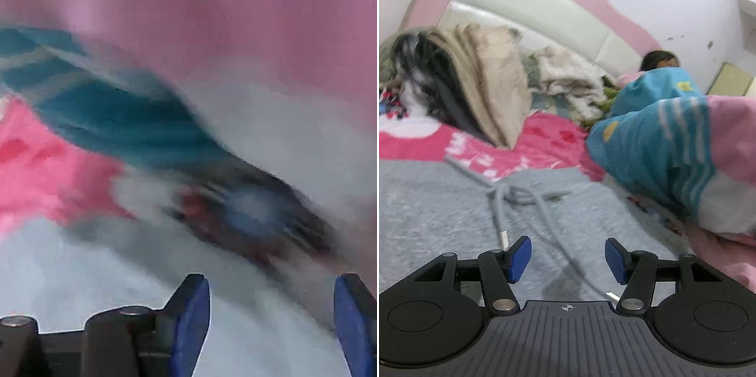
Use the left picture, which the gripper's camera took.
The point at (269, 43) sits 5.6 inches from the camera.
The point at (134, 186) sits 15.5 inches from the camera.
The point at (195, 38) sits 6.4 inches from the camera.
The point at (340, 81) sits 5.2 inches from the camera.
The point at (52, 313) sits 12.8 inches from the camera.
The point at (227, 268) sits 12.6 inches from the camera.
